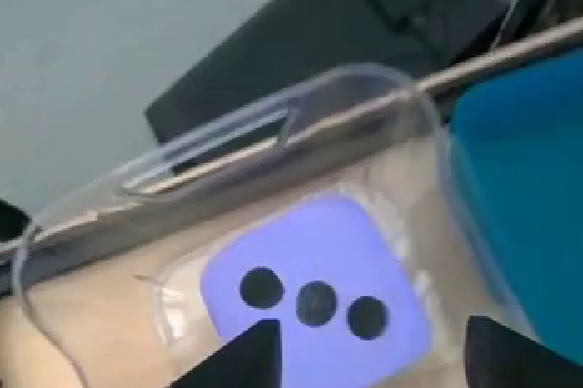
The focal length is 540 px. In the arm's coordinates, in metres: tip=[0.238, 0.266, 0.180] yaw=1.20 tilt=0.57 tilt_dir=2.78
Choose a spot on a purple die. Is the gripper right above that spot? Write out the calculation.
Purple die: pixel (308, 272)
Spot straight below the gripper: (347, 349)
Offset right in the image ≈ -0.015 m
Offset up in the image ≈ 0.030 m
Image right, in the arm's axes = (cos(yaw), sin(yaw)) = (cos(1.20), sin(1.20)) = (0.362, 0.932)
Image up, in the arm's axes = (-sin(yaw), cos(yaw)) = (-0.932, 0.362)
Move = offset right * image right + offset up * image up = -0.015 * (0.362, 0.932) + 0.030 * (-0.932, 0.362) = (-0.033, -0.003) m
Goal = tip + move = (0.238, 0.266) + (-0.033, -0.003) = (0.205, 0.263) m
Distance to move = sqrt((-0.033)^2 + (-0.003)^2) = 0.033 m
Lined up (within 0.02 m)? 0.033 >= 0.02, so no
